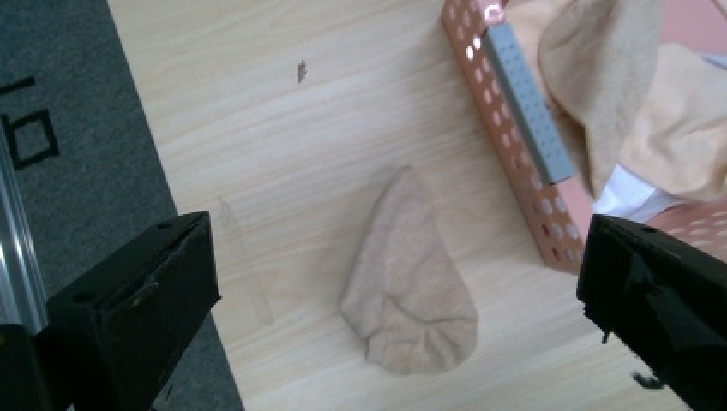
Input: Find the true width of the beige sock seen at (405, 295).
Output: 7.8 cm.
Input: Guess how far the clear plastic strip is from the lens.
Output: 84.9 cm.
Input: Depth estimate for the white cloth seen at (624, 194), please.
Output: 23.7 cm.
